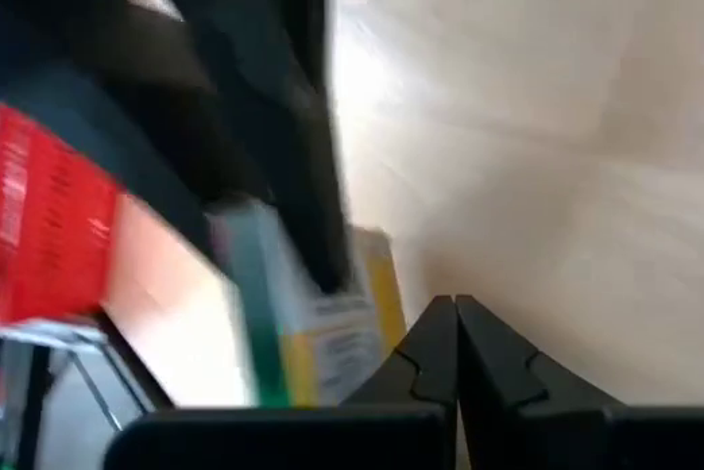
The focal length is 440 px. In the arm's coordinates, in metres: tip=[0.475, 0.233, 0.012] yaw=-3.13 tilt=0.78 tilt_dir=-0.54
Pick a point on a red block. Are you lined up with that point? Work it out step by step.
Red block: at (50, 191)
Going straight down, the gripper lands at: (458, 315)
Offset right in the picture ≈ -0.295 m
Offset up in the picture ≈ 0.053 m
Picture right, in the arm's axes = (cos(yaw), sin(yaw)) = (cos(-3.13), sin(-3.13)) = (-1.000, -0.012)
Picture up, in the arm's axes = (-sin(yaw), cos(yaw)) = (0.012, -1.000)
Move = offset right · picture right + offset up · picture up = -0.295 · (-1.000, -0.012) + 0.053 · (0.012, -1.000) = (0.296, -0.049) m
Goal = tip + move = (0.475, 0.233) + (0.296, -0.049) = (0.771, 0.184) m
Distance to move = √(0.296² + (-0.049)²) = 0.300 m
Lined up (within 0.02 m)? 0.300 ≥ 0.02, so no
